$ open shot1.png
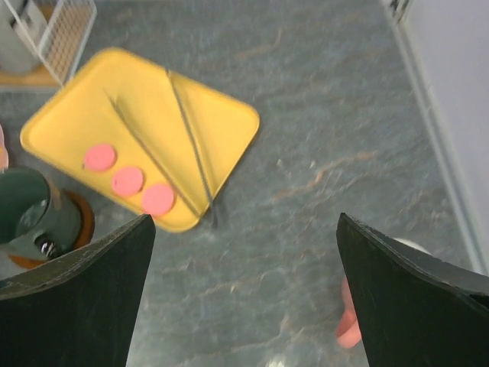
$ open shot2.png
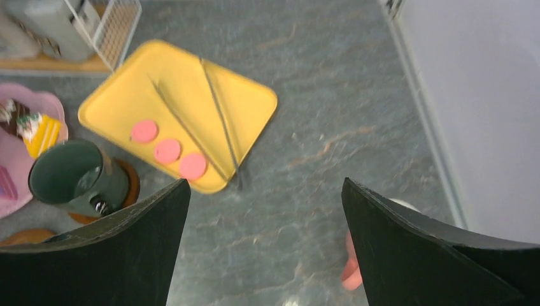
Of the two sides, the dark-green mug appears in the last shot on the left.
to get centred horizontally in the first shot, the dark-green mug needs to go right.
